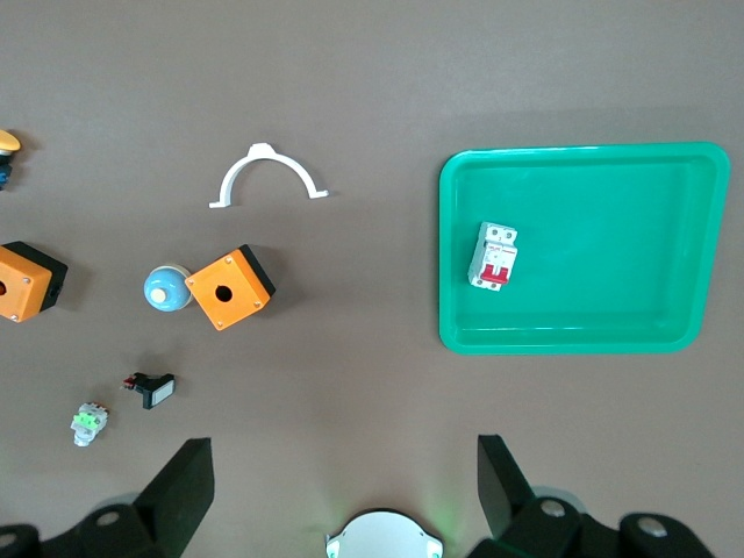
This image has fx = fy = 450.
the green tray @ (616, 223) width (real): 33.8 centimetres.
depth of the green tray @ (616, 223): 56.6 centimetres.
